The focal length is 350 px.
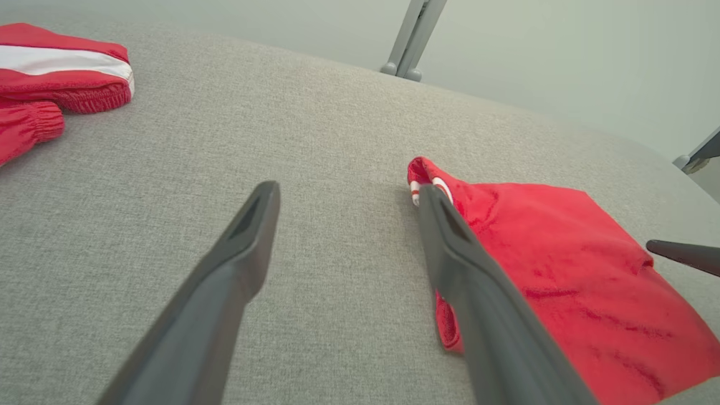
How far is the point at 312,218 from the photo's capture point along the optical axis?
257mm

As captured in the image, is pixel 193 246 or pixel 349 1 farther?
pixel 349 1

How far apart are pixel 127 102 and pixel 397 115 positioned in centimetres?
26.8

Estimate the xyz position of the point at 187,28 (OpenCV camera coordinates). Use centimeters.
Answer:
(-22.0, -22.2, 41.3)

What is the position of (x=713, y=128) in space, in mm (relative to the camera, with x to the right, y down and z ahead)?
(1117, -231, 1101)

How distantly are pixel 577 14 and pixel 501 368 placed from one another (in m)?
1.018

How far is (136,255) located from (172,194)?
0.049 m

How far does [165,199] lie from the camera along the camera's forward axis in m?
0.229

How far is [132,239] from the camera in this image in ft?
0.673

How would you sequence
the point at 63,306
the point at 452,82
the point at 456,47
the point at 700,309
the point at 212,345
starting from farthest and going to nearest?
the point at 452,82 → the point at 456,47 → the point at 700,309 → the point at 63,306 → the point at 212,345

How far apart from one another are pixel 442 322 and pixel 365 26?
29.08 inches

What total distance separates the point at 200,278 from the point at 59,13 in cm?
49.0

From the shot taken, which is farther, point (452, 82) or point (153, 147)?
point (452, 82)

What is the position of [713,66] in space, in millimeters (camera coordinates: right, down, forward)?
(969, -371, 938)

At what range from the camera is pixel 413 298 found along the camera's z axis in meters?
0.246

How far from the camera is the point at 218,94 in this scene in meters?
0.318

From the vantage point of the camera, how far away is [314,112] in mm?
348

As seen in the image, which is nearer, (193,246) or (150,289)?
(150,289)

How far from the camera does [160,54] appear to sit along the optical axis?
34.0 cm

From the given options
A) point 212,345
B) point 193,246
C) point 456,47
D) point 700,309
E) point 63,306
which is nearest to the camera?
point 212,345

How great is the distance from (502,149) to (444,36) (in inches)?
21.05

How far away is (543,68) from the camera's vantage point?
91.2cm

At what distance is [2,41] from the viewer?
227 mm
